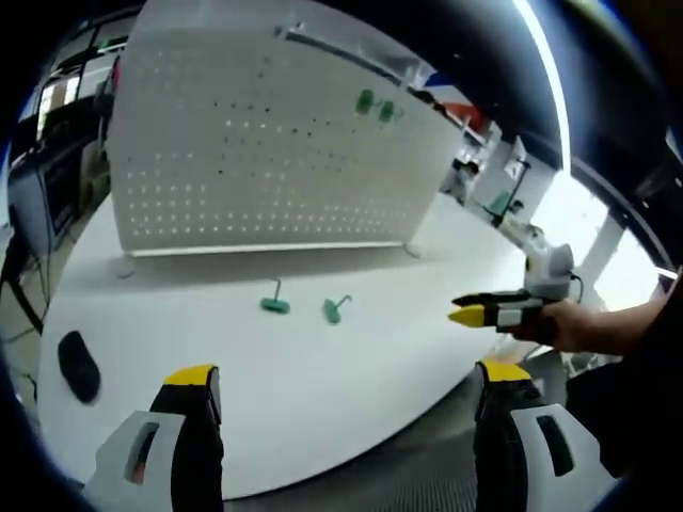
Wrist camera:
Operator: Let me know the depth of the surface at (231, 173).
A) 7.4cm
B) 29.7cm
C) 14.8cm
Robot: B
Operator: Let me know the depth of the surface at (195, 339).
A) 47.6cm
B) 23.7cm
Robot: B
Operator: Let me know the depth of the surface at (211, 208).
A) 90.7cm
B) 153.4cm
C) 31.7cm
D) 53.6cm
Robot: C
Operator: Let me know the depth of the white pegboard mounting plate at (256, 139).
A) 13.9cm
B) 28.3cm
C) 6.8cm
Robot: B
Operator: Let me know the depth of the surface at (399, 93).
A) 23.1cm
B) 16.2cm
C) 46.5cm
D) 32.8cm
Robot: D
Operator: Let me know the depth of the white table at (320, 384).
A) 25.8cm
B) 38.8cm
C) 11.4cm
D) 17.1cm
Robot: A
